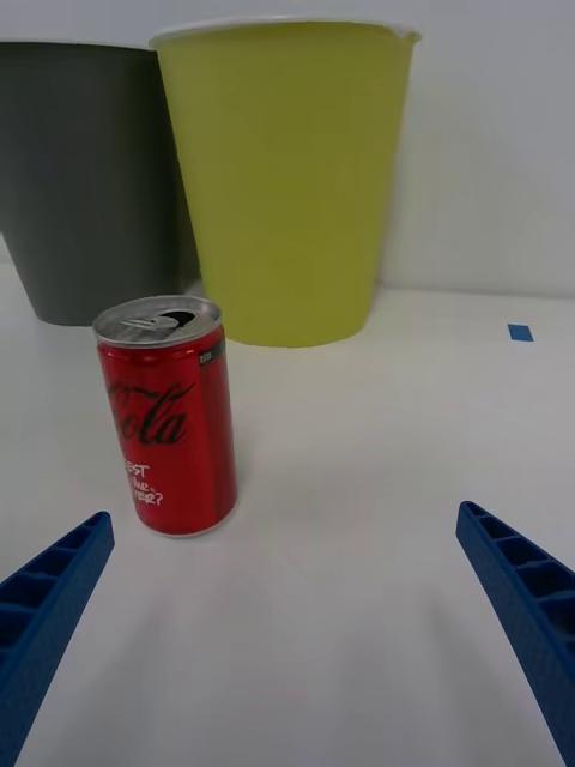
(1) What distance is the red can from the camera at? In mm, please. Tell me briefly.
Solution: I'd estimate 178 millimeters.
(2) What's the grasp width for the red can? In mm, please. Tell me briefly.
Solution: Probably around 48 millimeters.
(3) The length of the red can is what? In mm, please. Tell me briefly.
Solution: 110 millimeters.
